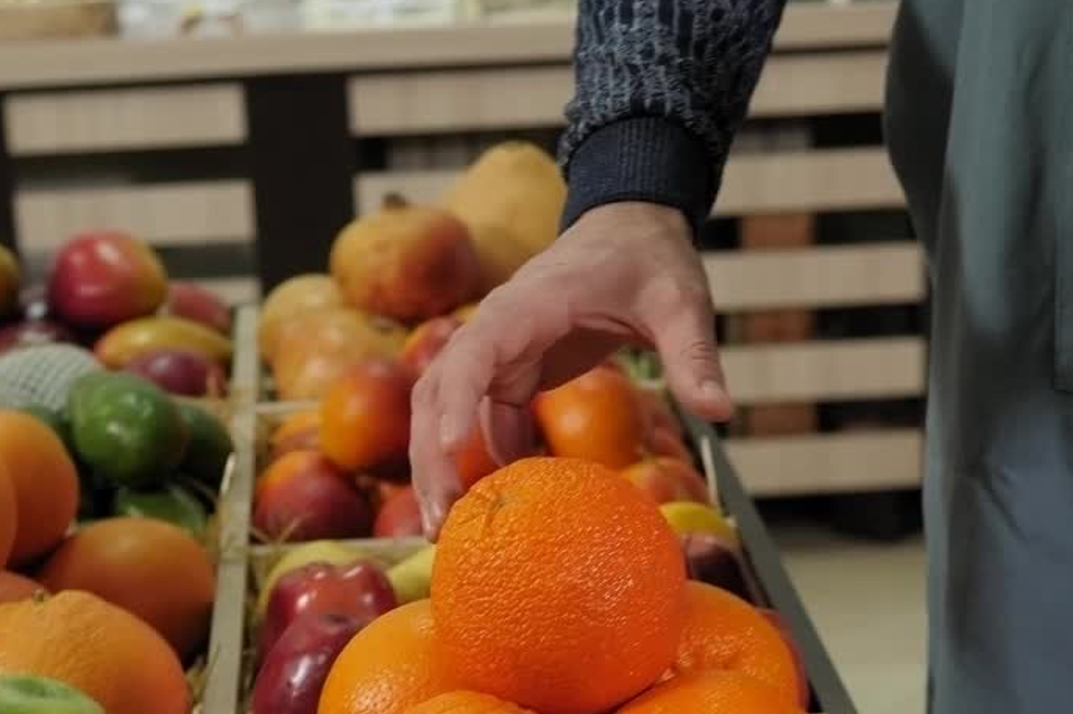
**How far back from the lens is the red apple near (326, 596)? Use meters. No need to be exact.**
Maybe 1.5m.

